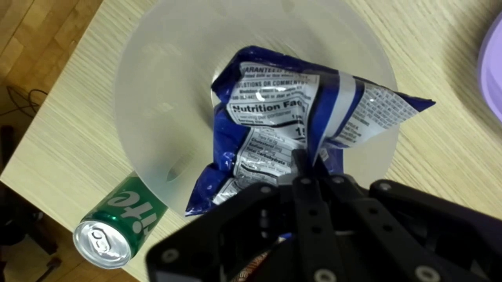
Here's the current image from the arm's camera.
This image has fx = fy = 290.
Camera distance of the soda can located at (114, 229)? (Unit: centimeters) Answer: The camera is 23.9 cm from the soda can located at (114, 229).
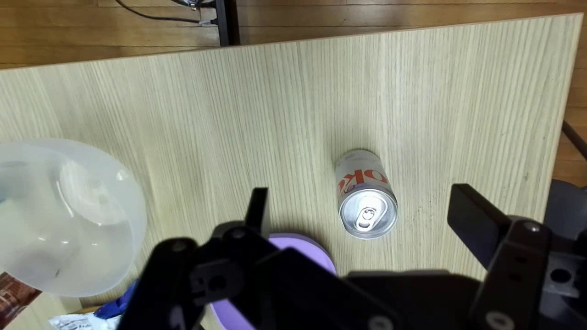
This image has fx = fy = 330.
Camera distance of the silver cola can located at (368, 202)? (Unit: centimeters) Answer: The camera is 30.6 cm from the silver cola can located at (368, 202).
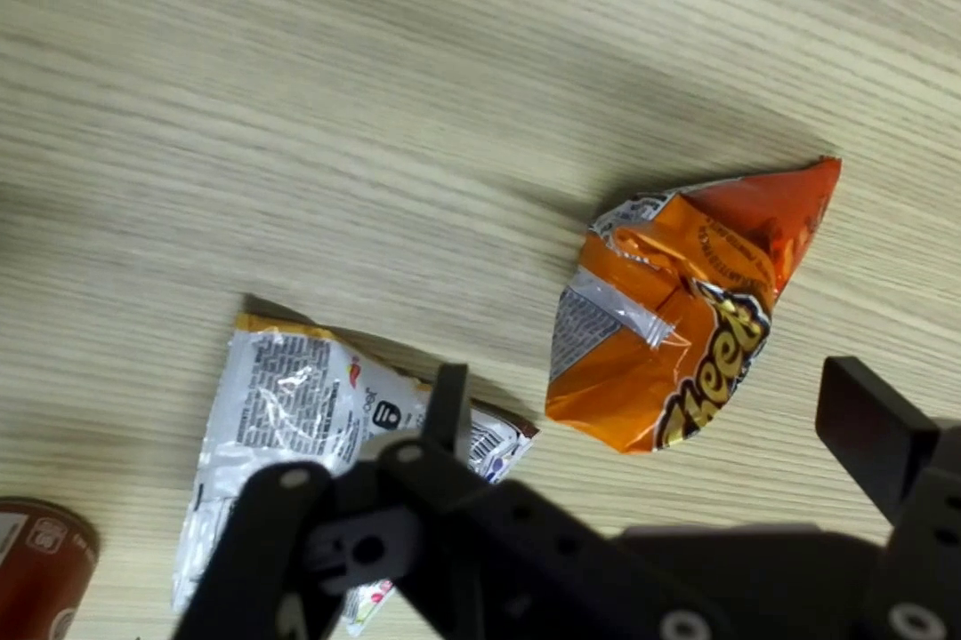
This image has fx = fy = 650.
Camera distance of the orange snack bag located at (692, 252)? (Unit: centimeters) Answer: The camera is 19.4 cm from the orange snack bag located at (692, 252).
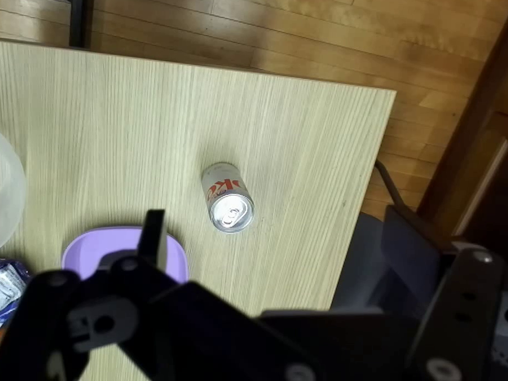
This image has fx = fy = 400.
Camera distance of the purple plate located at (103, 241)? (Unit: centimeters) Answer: The camera is 60.5 cm from the purple plate located at (103, 241).
